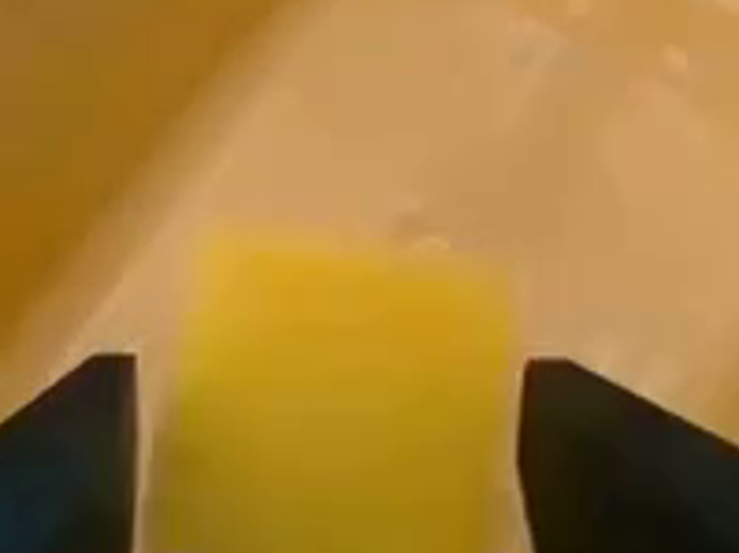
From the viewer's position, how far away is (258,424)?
121 millimetres

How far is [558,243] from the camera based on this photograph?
17.5 cm

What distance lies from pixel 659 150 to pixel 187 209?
69 millimetres

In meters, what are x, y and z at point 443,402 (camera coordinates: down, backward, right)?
(0.012, -0.122, 0.007)

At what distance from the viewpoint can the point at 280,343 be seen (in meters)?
0.122

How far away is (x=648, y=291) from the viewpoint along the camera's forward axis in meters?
0.173

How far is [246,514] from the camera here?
118 mm

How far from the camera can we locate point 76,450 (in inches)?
3.29

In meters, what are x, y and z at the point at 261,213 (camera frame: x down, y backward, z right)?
(-0.009, -0.173, -0.016)

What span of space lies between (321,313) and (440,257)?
52mm

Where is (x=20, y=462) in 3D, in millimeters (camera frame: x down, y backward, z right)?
(13, -81, -24)

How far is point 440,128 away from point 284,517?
78mm

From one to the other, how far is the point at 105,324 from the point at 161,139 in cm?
2.8

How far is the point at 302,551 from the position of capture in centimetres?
11.8

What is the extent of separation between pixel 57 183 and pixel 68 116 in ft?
0.035

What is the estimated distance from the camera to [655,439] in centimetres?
8.9

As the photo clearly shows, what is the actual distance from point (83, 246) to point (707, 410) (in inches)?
3.44

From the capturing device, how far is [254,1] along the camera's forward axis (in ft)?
0.552
